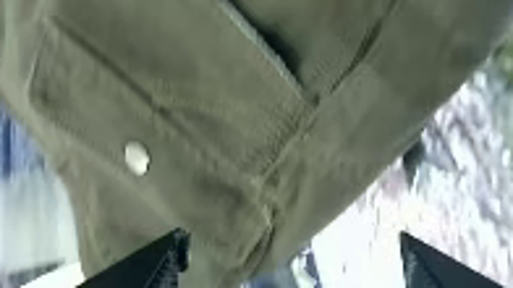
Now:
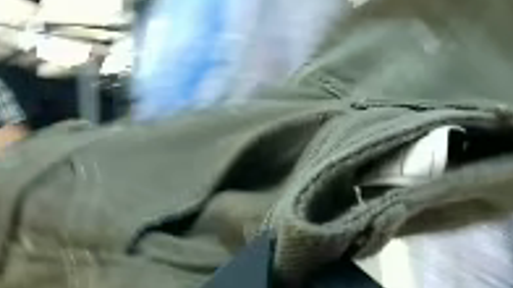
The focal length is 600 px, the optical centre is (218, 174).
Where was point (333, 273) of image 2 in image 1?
on the gripper
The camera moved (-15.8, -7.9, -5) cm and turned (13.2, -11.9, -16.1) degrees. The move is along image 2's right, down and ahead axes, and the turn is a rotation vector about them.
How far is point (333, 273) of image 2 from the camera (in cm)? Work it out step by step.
In image 1: it moves with the camera, so can't triangulate
Estimated depth ≈ 13.4 cm
